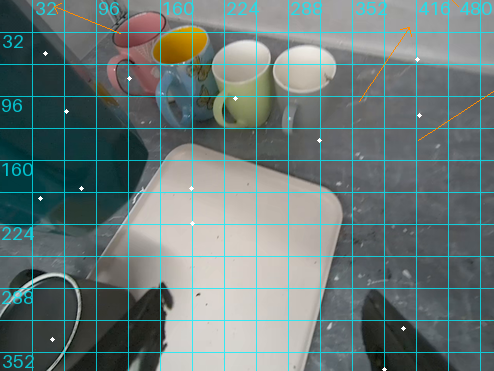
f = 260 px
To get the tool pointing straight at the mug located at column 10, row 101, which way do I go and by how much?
Translate 0.096m left and 0.059m up.
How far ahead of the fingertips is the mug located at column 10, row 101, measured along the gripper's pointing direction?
Something like 0.038m.
